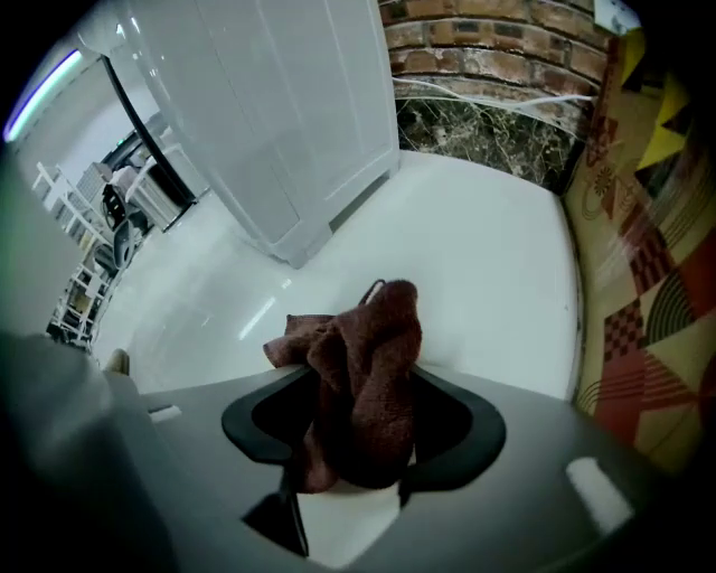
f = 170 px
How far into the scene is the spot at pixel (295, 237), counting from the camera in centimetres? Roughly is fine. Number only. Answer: 19
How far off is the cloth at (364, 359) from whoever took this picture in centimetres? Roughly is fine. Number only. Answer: 9
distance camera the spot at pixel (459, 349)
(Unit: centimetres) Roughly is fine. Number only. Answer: 12
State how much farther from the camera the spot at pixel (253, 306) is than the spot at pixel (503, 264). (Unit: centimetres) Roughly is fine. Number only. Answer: 5
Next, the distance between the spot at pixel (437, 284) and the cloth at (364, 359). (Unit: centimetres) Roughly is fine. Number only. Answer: 11
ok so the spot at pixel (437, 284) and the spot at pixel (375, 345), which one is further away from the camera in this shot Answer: spot at pixel (437, 284)
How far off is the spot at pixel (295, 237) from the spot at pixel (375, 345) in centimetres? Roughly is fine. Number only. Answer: 16
